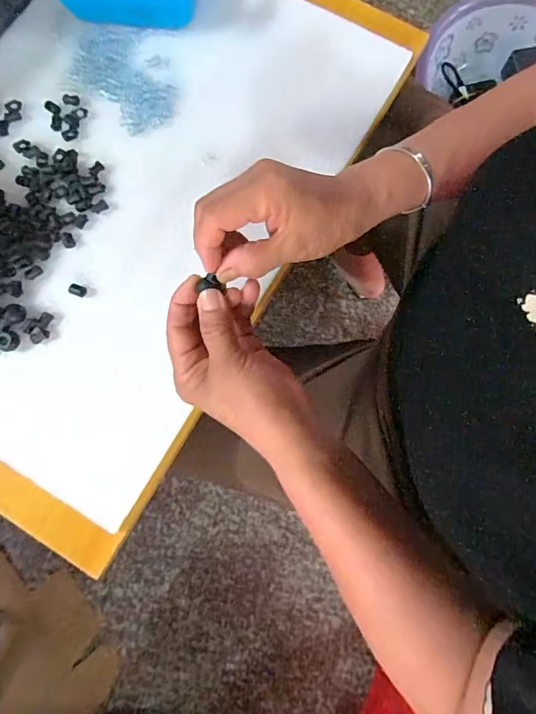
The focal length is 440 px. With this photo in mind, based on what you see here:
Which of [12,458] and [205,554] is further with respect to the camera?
[205,554]

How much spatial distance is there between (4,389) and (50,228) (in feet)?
0.483

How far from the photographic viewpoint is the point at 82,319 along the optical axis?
0.412 meters

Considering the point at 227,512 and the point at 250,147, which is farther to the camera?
the point at 227,512

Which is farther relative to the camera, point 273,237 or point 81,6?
point 81,6

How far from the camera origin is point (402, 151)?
11.94 inches

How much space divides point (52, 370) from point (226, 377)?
8.08 inches

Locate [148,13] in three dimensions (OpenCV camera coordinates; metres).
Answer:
(-0.114, -0.330, 0.389)

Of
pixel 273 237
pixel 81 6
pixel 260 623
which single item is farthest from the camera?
pixel 260 623

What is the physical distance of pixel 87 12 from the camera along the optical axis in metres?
0.402

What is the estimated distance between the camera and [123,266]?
411mm

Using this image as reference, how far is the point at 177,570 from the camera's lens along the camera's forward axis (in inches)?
35.53

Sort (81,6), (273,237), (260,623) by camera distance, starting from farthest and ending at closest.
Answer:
1. (260,623)
2. (81,6)
3. (273,237)

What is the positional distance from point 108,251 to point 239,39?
0.814 ft

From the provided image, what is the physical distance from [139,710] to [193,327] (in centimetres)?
85.7

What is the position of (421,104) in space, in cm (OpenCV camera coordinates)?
(17.4, -28.8, 44.5)

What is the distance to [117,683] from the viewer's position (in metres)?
0.899

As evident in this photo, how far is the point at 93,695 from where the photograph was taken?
3.007 ft

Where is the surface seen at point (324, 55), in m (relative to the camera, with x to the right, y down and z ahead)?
(0.056, -0.302, 0.394)

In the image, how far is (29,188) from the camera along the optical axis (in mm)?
414

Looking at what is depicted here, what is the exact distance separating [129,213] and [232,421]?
23.3 centimetres

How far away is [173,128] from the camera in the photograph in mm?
405

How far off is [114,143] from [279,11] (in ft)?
0.690
